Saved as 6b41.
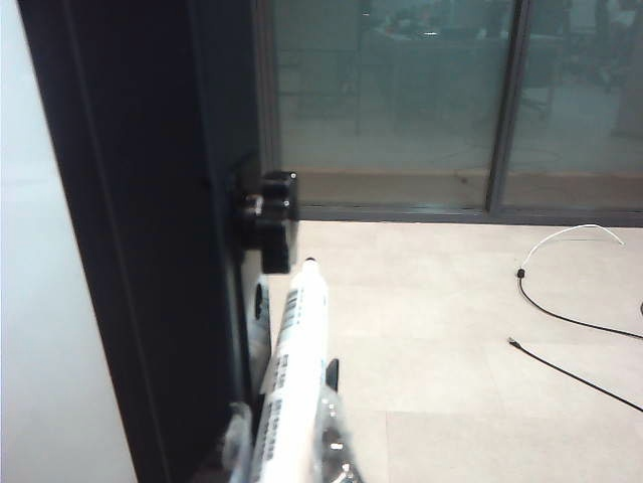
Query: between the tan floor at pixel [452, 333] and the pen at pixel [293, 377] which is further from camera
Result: The tan floor
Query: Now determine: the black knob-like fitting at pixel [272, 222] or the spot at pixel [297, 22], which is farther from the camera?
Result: The spot at pixel [297, 22]
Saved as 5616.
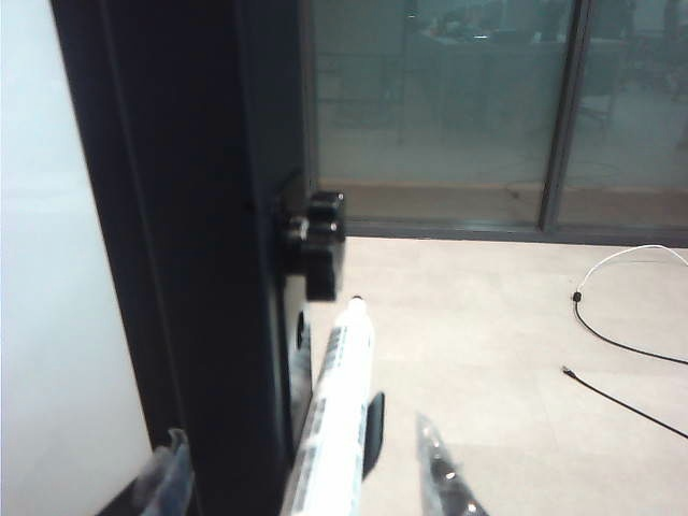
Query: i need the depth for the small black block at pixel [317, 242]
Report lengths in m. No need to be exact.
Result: About 0.1 m
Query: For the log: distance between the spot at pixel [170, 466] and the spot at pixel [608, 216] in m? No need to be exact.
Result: About 2.3 m
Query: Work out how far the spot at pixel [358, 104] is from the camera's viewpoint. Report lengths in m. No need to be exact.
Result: About 1.9 m
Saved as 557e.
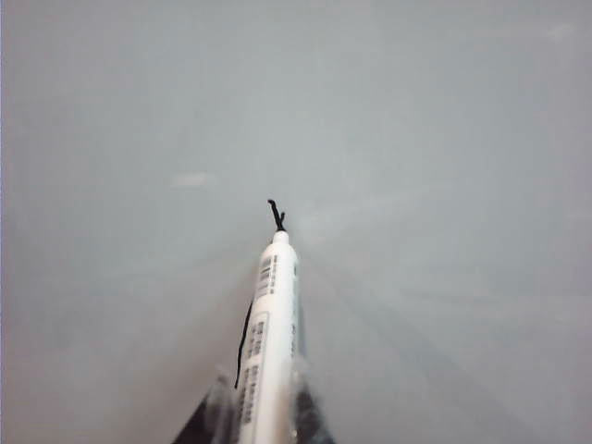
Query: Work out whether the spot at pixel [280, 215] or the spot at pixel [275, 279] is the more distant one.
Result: The spot at pixel [280, 215]
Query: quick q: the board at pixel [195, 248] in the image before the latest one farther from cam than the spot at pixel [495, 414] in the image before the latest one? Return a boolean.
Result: False
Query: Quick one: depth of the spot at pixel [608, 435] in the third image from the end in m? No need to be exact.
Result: About 1.1 m
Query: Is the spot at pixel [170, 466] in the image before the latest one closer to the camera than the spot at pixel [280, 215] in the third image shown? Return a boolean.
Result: True
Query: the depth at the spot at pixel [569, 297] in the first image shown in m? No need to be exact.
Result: About 1.7 m
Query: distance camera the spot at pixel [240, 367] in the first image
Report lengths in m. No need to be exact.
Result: About 0.1 m
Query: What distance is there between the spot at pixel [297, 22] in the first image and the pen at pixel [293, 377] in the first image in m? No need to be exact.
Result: About 1.9 m
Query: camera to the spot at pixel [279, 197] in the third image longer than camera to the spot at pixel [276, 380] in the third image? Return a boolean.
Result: True
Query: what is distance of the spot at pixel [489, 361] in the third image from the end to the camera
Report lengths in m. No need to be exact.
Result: About 1.3 m
